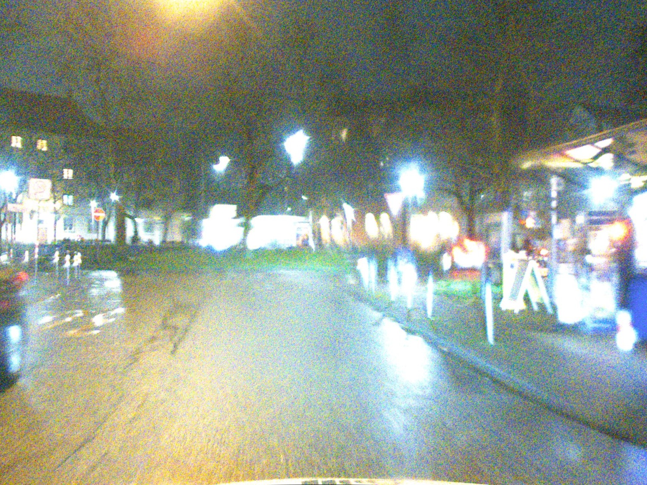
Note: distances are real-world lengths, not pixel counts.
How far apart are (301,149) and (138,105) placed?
8.45 metres

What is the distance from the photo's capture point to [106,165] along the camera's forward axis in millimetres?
32290

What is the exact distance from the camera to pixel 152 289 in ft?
61.1

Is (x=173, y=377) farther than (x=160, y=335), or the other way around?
(x=160, y=335)

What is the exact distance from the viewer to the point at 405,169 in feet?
75.8

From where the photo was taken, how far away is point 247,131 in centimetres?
3416

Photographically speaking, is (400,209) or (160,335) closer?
(160,335)

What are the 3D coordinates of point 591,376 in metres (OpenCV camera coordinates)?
(2.74, 1.31, 6.72)

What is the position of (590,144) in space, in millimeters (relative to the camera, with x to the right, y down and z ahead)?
(3423, -1203, 8370)

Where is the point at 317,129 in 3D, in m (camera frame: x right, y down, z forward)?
(-0.31, -5.59, 33.86)

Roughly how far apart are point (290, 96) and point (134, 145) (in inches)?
321

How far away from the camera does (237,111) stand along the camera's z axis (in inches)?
1369

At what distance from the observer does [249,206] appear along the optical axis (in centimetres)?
3181

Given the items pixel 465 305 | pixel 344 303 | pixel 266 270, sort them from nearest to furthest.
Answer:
pixel 465 305
pixel 344 303
pixel 266 270

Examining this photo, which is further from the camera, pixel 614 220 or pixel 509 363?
pixel 614 220

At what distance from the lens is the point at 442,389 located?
22.4 ft

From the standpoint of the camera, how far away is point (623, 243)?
9.86 meters

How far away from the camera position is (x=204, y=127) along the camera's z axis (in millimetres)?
34010

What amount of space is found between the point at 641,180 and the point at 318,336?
5.02 m

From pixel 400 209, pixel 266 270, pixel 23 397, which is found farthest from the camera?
pixel 266 270

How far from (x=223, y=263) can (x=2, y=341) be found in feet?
82.1

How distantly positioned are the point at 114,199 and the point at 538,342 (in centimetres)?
2741

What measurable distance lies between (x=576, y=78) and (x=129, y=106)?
28.8m
